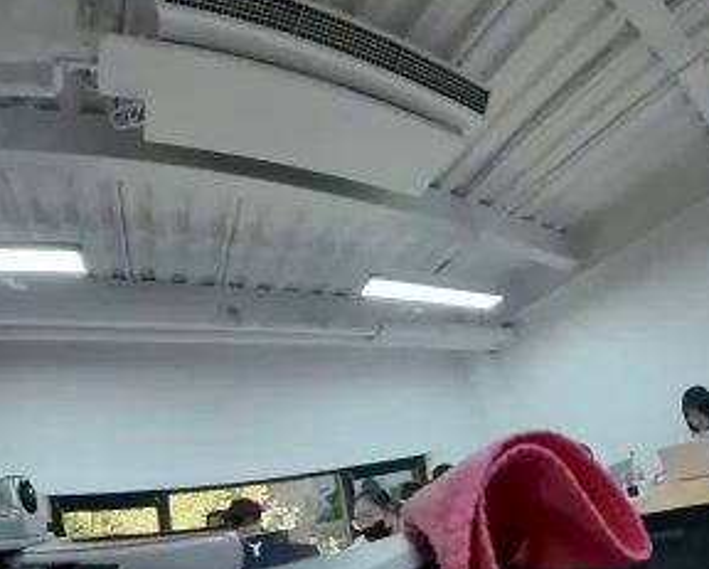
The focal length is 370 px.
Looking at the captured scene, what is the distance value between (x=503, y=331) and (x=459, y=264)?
91.1 centimetres

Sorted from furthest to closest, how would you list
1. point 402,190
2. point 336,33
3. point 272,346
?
point 272,346
point 402,190
point 336,33

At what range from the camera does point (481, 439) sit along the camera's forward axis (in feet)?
12.464

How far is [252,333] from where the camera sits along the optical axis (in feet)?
9.382

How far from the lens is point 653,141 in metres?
2.038

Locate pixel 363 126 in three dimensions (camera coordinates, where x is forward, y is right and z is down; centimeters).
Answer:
(166.3, 1.6, -69.7)

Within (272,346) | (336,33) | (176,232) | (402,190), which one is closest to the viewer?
(336,33)

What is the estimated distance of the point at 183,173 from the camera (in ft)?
5.993

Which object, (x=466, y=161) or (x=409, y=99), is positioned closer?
(x=409, y=99)

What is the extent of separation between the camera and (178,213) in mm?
2490

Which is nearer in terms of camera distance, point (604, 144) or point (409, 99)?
point (409, 99)

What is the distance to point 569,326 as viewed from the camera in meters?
3.017

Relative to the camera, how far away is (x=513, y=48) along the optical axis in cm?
159.6

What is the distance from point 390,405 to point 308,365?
2.976ft

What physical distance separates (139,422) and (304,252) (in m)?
1.905

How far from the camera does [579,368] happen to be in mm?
2831

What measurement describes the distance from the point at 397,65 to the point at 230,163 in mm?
921

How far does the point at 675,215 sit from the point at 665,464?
6.227ft

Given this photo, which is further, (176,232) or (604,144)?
(176,232)

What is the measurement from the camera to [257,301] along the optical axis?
3.218 metres

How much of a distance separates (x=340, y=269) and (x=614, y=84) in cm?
244.1

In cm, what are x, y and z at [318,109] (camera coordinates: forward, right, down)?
(157.5, -17.1, -72.5)

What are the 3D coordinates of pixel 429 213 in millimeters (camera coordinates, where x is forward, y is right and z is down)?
(2332, 454, -457)
